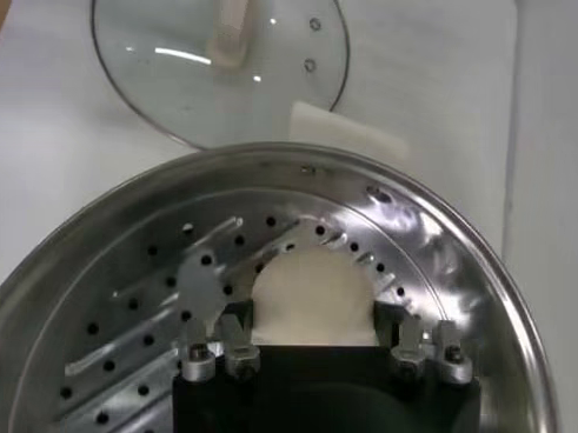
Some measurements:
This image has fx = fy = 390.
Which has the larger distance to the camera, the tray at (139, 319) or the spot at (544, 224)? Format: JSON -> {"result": "spot at (544, 224)"}
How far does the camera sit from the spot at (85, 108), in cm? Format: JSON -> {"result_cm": 38.4}
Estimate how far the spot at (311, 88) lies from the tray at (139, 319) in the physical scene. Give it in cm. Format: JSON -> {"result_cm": 31.1}
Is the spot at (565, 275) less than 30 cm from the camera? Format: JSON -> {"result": false}
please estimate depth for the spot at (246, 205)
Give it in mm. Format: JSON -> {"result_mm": 254}
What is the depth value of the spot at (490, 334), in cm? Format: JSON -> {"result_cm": 22.0}
